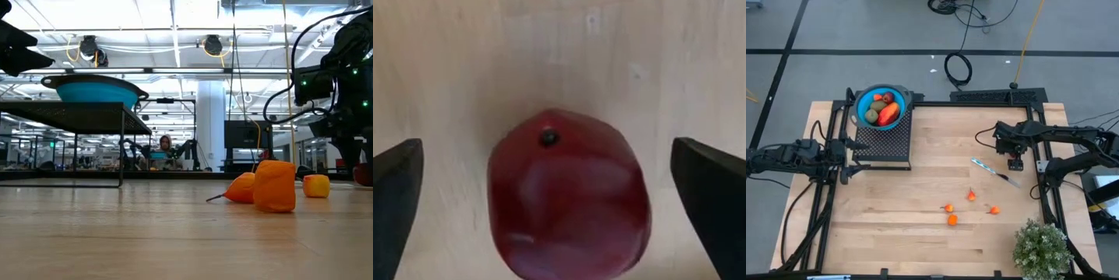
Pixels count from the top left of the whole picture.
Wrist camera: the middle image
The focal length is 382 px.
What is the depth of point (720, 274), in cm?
8.6
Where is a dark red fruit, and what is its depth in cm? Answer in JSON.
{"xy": [569, 199], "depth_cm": 9.7}
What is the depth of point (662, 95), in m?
0.129
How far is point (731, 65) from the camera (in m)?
0.127
